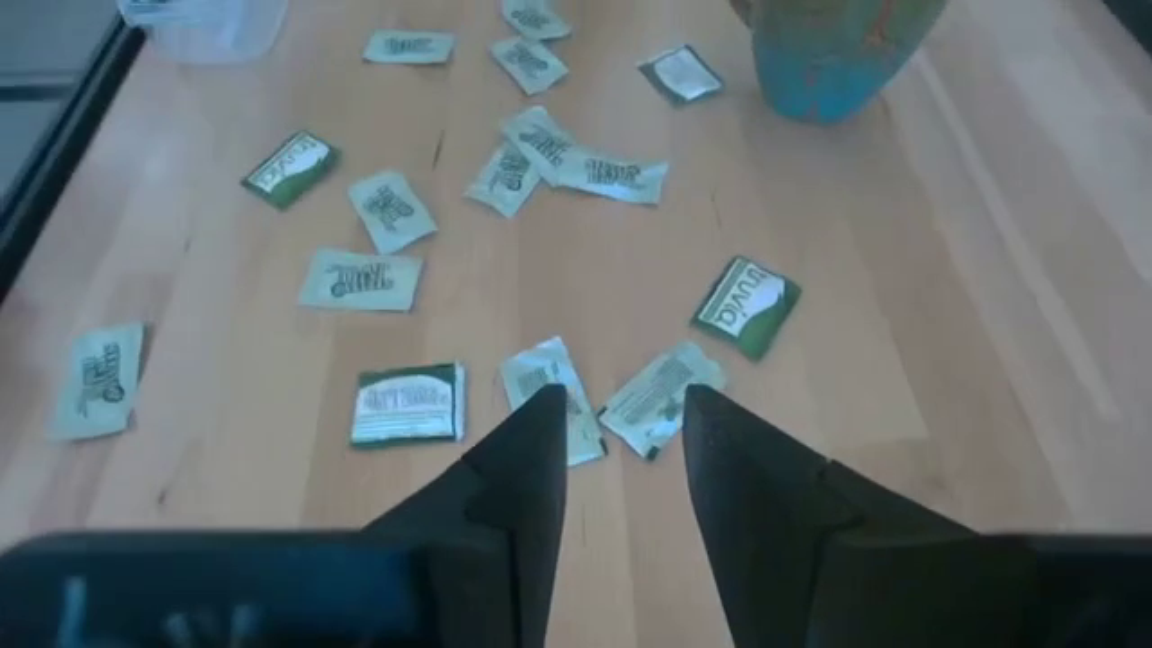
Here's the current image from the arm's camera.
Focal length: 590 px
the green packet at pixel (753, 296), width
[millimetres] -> 39 mm
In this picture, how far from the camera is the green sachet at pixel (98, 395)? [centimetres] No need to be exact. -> 28 cm
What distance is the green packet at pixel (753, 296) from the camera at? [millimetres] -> 304 mm
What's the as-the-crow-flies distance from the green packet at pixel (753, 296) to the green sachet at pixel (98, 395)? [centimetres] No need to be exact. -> 33 cm
